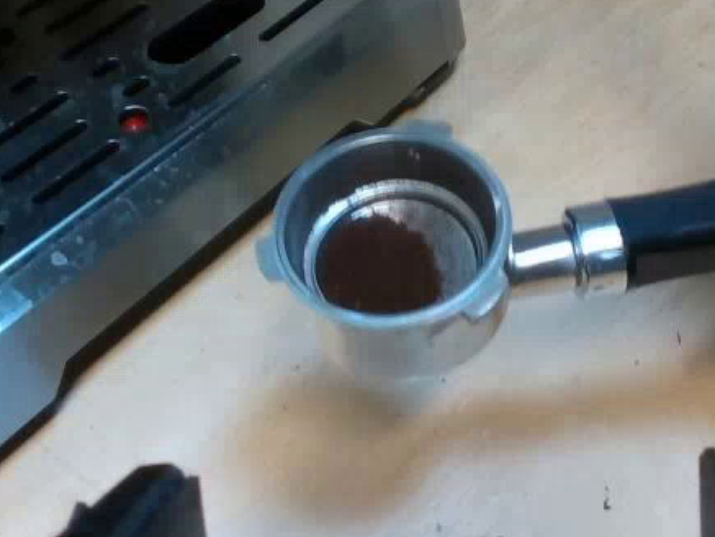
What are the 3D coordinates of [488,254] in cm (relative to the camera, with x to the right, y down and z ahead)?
(3.4, -0.4, 25.7)

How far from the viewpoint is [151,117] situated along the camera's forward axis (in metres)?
0.361

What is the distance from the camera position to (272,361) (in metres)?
0.362

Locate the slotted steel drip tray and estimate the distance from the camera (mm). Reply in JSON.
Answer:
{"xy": [44, 234], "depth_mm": 325}

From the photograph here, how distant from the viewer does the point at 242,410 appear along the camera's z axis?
0.349 m

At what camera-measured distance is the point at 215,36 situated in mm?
405

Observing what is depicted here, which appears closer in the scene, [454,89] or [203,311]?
[203,311]

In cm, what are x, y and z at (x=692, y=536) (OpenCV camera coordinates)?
(11.1, 8.9, 32.1)

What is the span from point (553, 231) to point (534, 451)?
0.104 m

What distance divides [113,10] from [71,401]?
152 millimetres

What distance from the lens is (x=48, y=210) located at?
331 millimetres

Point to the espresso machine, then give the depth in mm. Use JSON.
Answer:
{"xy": [143, 136], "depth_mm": 355}

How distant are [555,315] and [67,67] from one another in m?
0.202

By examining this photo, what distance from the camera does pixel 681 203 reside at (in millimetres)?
263

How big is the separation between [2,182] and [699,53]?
1.060ft

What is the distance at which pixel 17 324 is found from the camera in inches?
12.21

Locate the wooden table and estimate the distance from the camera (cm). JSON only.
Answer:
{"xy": [634, 447], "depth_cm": 34.1}

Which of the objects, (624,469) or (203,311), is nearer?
(624,469)

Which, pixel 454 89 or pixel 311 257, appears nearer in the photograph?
pixel 311 257

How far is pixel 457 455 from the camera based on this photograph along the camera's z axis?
1.110 feet
